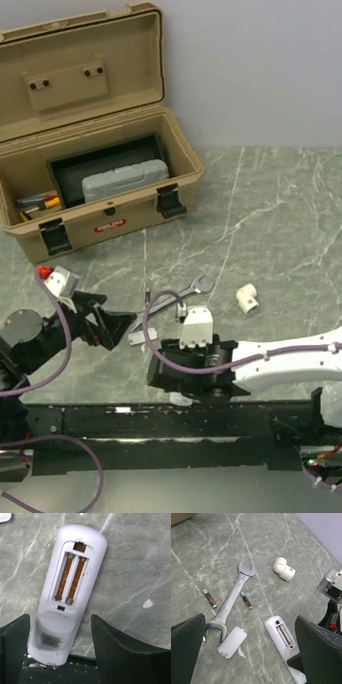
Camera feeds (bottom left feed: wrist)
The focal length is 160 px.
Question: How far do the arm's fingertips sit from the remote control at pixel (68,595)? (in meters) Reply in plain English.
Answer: The separation between the fingertips and the remote control at pixel (68,595) measures 0.023 m.

